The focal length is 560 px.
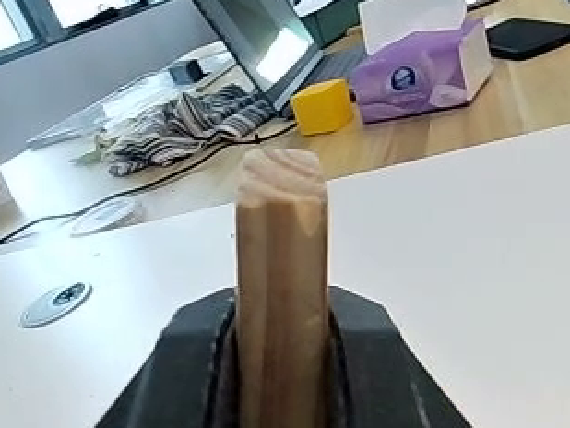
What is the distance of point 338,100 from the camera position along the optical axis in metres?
0.66

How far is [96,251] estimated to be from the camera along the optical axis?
47.1 centimetres

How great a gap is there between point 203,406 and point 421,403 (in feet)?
0.09

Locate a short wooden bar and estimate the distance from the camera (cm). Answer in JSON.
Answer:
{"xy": [283, 305], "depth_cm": 7.5}

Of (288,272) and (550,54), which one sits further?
(550,54)

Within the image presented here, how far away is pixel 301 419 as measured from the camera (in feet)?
0.26

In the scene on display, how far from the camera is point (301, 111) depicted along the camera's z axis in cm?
66.6

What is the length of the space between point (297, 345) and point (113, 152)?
80.5cm

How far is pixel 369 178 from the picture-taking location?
41.6 cm

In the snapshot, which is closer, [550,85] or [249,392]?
[249,392]

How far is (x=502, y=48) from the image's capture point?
0.69m

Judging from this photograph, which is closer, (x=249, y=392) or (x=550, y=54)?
(x=249, y=392)

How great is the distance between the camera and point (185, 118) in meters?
0.81

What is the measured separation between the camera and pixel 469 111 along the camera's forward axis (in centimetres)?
55.1

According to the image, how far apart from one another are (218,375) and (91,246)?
1.463 ft

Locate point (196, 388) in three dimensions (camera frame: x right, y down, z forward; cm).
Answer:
(-1.1, 2.1, 6.6)

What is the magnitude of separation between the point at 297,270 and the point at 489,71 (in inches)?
24.15

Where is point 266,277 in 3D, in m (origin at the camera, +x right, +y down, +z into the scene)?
(-0.002, 0.009, 0.075)
